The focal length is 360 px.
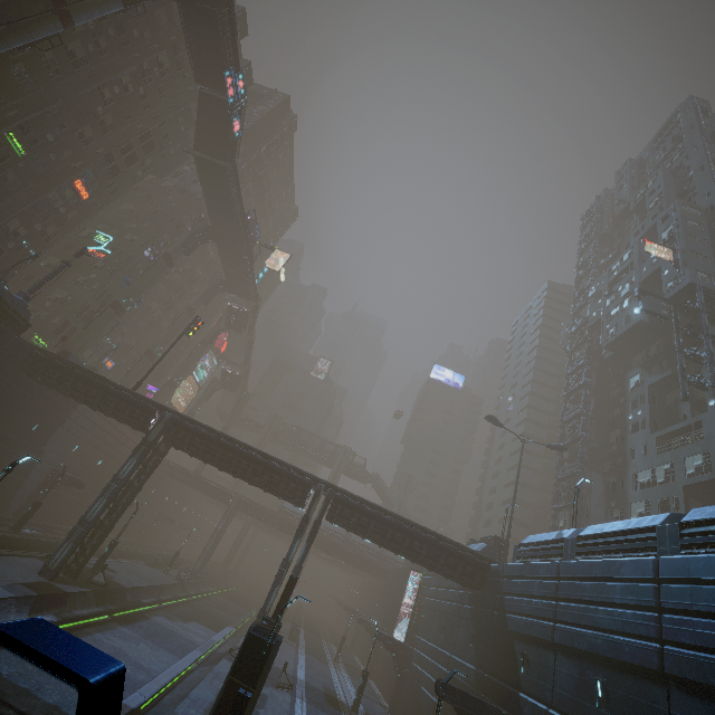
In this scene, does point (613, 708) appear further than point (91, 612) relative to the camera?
No

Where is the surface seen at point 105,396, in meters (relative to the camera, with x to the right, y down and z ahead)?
(-19.72, 3.02, 27.98)

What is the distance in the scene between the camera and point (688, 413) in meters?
34.1

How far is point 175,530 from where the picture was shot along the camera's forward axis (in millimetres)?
71000

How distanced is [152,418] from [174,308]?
40.5 meters

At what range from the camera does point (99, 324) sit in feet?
131

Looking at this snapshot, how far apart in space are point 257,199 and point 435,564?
71788mm

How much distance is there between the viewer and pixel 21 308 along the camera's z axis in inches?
1095

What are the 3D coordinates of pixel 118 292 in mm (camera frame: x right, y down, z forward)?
(-31379, -8598, 47031)

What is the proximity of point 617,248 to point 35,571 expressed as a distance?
78666 millimetres

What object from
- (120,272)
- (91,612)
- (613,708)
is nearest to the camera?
(613,708)

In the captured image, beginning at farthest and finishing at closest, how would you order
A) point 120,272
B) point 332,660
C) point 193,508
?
point 193,508, point 120,272, point 332,660

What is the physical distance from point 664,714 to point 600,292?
5148cm

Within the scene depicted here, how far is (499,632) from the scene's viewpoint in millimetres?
21344

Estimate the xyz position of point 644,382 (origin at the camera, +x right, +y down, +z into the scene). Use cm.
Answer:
(3179, 279, 3966)

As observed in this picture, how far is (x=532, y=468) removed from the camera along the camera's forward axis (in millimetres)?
60562

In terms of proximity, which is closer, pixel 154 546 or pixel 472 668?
pixel 472 668

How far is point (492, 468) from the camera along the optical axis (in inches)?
2781

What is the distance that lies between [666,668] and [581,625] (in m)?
4.33

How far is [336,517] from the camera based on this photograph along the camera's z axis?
25.8 metres

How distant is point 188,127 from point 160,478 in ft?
172

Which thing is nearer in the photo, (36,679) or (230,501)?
(36,679)

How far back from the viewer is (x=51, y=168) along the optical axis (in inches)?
1401
